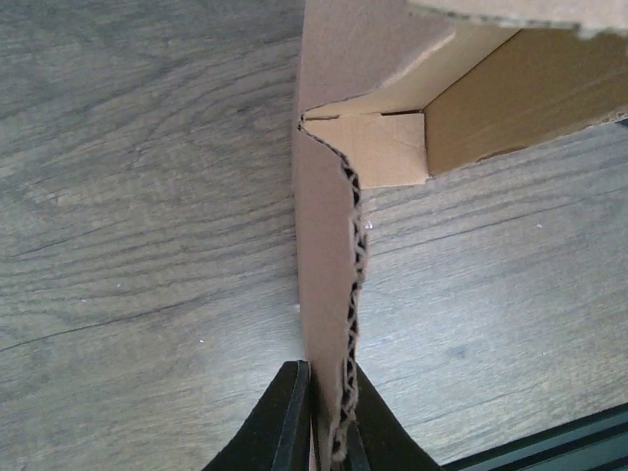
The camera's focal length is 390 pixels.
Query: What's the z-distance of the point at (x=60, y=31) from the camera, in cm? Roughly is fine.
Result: I'd estimate 25 centimetres.
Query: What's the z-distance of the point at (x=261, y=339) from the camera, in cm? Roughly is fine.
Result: I'd estimate 28 centimetres.
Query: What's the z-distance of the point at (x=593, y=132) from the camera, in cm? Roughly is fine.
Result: I'd estimate 29 centimetres.
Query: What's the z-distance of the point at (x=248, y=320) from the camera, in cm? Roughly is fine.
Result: I'd estimate 28 centimetres.
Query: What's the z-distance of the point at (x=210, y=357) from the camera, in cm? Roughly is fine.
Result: I'd estimate 28 centimetres.
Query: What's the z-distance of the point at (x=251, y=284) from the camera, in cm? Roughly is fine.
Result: I'd estimate 28 centimetres.
